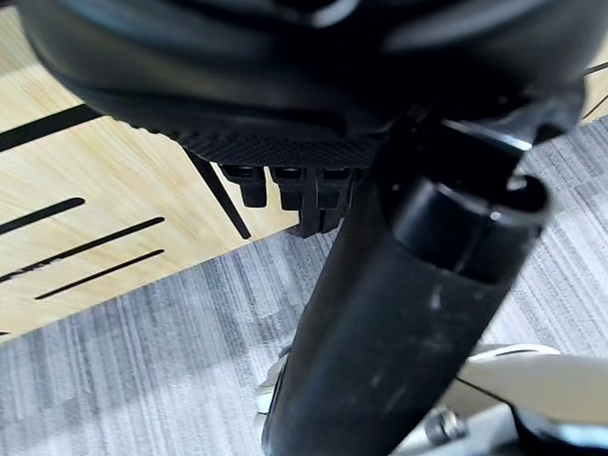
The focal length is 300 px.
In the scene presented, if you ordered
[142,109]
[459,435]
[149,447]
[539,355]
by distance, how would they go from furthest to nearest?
1. [149,447]
2. [539,355]
3. [459,435]
4. [142,109]

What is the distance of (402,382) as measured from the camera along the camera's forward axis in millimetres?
67

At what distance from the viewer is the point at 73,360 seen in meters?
0.68

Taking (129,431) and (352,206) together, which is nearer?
(352,206)

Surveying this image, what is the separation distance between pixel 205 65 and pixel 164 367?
75.5 cm

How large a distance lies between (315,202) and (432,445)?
0.367 feet

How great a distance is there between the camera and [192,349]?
670 mm

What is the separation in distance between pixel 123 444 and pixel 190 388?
167 mm

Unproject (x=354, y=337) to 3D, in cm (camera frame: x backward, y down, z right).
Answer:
(-6.7, 2.5, 1.2)

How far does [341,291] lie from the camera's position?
6.7 cm

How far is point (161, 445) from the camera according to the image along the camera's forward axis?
610 mm

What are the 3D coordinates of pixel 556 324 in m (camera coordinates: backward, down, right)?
(-0.622, 0.211, 0.549)

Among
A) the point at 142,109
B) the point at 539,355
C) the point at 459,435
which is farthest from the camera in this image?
the point at 539,355

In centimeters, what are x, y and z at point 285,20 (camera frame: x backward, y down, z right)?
(-4.7, -3.1, -0.3)

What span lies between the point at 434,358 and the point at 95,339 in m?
0.84

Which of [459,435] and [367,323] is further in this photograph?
[459,435]

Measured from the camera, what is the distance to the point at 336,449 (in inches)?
3.42

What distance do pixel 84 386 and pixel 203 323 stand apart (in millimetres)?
281

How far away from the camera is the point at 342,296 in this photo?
6.7cm

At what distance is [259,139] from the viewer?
0.223ft

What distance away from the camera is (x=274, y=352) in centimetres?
65.2

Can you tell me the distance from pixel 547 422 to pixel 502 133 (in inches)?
3.65

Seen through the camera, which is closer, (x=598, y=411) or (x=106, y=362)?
(x=598, y=411)
